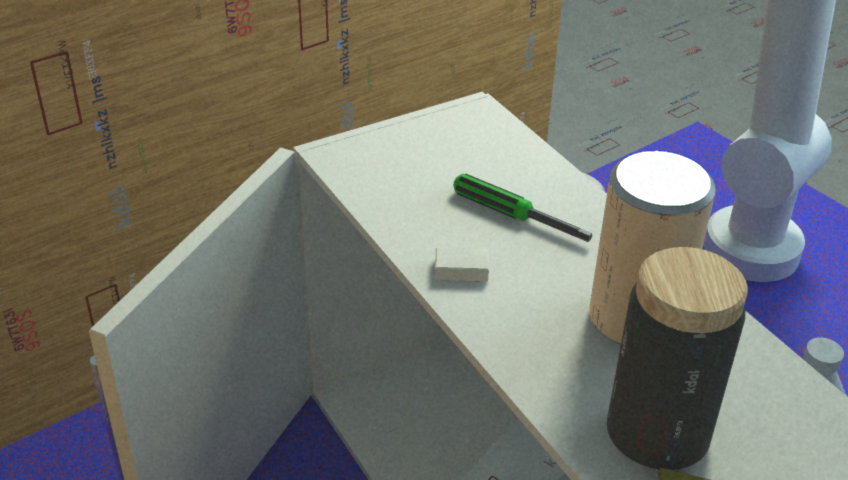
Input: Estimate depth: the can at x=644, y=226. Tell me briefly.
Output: I'd estimate 669mm.
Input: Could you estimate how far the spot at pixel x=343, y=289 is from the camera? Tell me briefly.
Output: Somewhere near 1033mm.
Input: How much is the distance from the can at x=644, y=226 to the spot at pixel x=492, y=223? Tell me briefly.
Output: I get 191mm.
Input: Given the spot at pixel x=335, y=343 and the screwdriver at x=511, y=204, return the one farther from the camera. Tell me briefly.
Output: The spot at pixel x=335, y=343 is farther.
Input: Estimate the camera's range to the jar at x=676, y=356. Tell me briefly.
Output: The jar at x=676, y=356 sits about 590mm away.
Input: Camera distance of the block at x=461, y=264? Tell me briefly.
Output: 783mm, roughly.
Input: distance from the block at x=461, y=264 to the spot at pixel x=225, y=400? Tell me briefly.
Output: That's roughly 273mm.
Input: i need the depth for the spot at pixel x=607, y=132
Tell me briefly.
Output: Around 2918mm.
